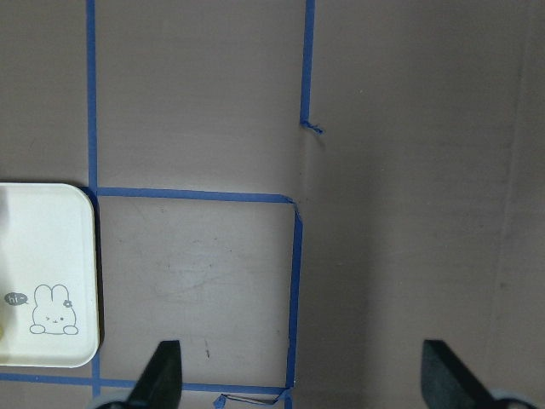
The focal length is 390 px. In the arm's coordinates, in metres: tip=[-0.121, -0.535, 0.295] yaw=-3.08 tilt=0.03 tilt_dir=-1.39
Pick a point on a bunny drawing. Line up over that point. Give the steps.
Bunny drawing: at (54, 315)
Spot straight below the gripper: (288, 233)
Gap right in the picture ≈ -0.284 m
Gap up in the picture ≈ -0.097 m
Picture right, in the arm's axes = (cos(yaw), sin(yaw)) = (cos(-3.08), sin(-3.08)) = (-0.998, -0.062)
Picture up, in the arm's axes = (-sin(yaw), cos(yaw)) = (0.062, -0.998)
Move = gap right × picture right + gap up × picture up = -0.284 × (-0.998, -0.062) + (-0.097) × (0.062, -0.998) = (0.277, 0.114) m
Goal = tip + move = (-0.121, -0.535) + (0.277, 0.114) = (0.156, -0.421) m
Length of the move = √(0.277² + 0.114²) = 0.300 m
Already lined up (within 0.02 m)? 0.300 ≥ 0.02, so no
